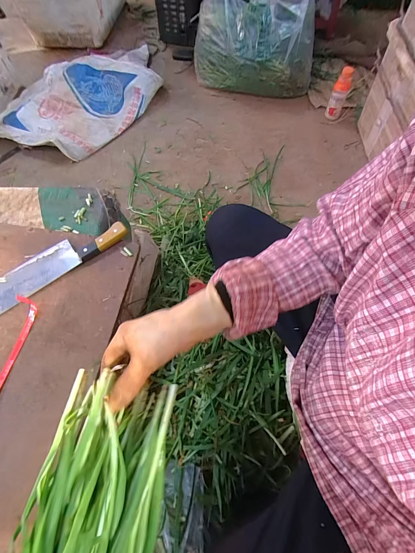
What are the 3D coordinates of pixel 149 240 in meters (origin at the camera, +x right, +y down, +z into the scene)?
(-0.162, -0.104, 0.771)

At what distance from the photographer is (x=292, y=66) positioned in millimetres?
1083

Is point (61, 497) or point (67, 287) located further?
point (67, 287)

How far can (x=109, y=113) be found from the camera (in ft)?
3.927

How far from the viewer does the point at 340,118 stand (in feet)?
3.661

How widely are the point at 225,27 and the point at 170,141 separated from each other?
49.7cm

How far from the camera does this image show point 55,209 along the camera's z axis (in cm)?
58.1

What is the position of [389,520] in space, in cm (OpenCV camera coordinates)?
(20.2, 26.9, 29.2)

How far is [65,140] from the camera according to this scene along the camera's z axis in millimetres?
1075

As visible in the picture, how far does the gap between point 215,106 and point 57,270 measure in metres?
1.106

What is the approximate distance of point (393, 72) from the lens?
2.697ft

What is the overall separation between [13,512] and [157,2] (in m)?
1.814

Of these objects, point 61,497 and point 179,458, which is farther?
point 179,458

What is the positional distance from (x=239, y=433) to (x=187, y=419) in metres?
0.101

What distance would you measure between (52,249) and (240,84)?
3.651 feet

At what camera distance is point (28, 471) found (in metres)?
0.386

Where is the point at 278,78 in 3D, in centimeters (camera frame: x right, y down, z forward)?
(30.5, -84.1, 110.5)

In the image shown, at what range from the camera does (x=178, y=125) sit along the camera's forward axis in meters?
1.211

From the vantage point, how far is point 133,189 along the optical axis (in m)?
1.065

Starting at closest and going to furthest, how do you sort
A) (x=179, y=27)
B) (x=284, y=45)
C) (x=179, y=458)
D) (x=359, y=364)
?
1. (x=359, y=364)
2. (x=179, y=458)
3. (x=284, y=45)
4. (x=179, y=27)

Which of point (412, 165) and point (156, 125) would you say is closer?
point (412, 165)

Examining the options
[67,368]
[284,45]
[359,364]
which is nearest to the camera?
[359,364]

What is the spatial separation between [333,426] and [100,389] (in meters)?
0.272
